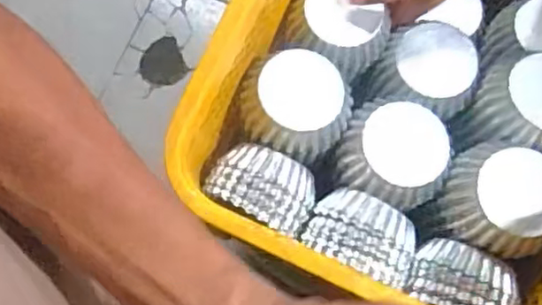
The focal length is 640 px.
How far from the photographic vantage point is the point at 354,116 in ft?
1.99

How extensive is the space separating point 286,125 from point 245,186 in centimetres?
6.5

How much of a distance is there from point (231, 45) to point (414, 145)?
195 mm

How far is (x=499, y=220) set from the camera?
556 mm

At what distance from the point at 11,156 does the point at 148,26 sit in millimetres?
1110

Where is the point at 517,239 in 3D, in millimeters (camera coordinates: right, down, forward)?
(208, 73, 558)

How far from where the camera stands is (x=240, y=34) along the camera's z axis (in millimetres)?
506

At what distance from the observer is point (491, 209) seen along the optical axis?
1.839 feet

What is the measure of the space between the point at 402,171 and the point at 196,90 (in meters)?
0.21

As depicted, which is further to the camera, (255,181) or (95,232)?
(255,181)

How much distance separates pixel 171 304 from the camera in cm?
29.5

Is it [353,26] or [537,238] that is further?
[353,26]

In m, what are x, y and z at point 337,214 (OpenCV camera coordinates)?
(0.058, 0.054, 0.573)

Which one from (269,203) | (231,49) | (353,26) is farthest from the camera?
(353,26)

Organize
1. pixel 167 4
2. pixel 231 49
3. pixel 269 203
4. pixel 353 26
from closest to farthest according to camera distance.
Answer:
pixel 231 49 < pixel 269 203 < pixel 353 26 < pixel 167 4

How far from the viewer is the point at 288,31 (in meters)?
0.64

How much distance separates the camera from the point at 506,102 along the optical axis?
60.8cm

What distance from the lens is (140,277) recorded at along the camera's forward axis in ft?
0.98

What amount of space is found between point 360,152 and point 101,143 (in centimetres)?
32.3

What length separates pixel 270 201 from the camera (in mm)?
567

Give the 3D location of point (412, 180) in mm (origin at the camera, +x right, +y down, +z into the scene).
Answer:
(124, 25, 577)

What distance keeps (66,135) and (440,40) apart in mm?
449

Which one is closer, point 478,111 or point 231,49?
point 231,49
